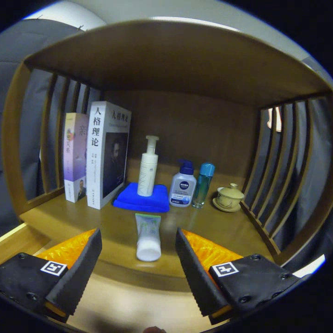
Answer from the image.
The z-distance from the camera to the white pump bottle at (x=148, y=173) is 0.381 m.
When the spot at pixel (x=200, y=255) and the lidded cup at (x=229, y=198) are compared by camera distance, the farther is the lidded cup at (x=229, y=198).
Of the spot at pixel (x=160, y=123) and the spot at pixel (x=18, y=127), the one sitting further away is the spot at pixel (x=160, y=123).
The distance from the camera to the countertop at (x=102, y=222) is 0.268 m.
Between the spot at pixel (x=132, y=127) and the spot at pixel (x=93, y=211), the object deeper in the scene is the spot at pixel (x=132, y=127).
Comparing how far the spot at pixel (x=158, y=186) and the spot at pixel (x=208, y=174) are from the camera, the farther is the spot at pixel (x=158, y=186).
The countertop at (x=102, y=222) lies at a distance from the lidded cup at (x=229, y=198) of about 0.315 m.
